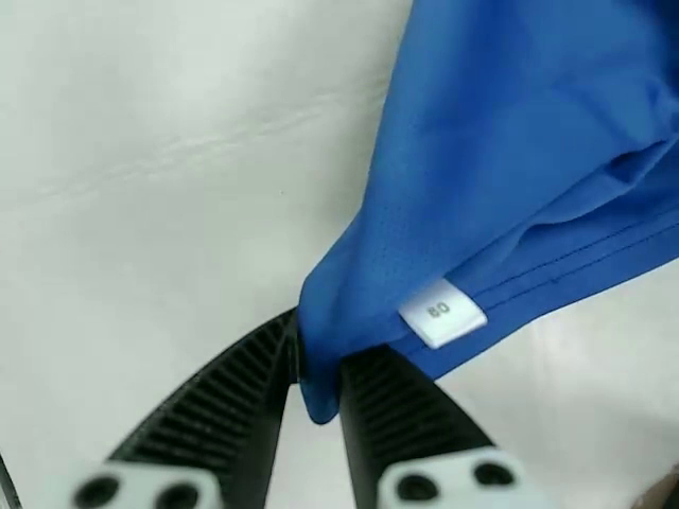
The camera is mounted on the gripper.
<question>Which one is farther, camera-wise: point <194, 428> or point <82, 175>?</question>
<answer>Point <82, 175>.</answer>
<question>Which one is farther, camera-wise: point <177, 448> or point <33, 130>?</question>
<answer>Point <33, 130>.</answer>
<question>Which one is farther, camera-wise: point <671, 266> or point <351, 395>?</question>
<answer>Point <671, 266>.</answer>
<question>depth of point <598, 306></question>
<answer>Approx. 225 millimeters.</answer>
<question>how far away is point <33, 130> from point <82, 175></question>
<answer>Approx. 43 millimeters.</answer>
